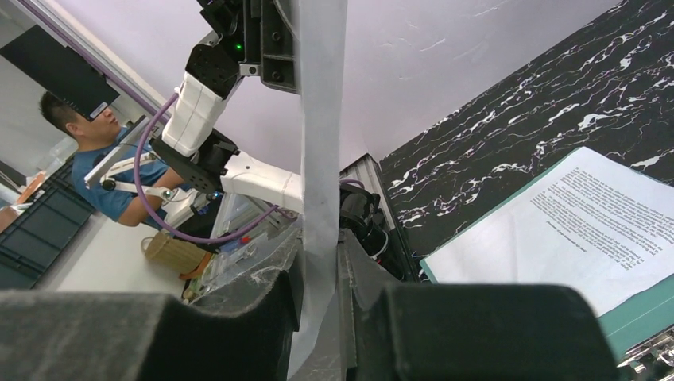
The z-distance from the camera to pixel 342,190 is 58 centimeters.
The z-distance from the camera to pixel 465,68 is 79 centimeters.
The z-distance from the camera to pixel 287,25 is 26 centimeters.
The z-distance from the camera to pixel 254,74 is 29 centimeters.
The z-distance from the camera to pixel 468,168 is 65 centimeters.
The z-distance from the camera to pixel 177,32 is 69 centimeters.
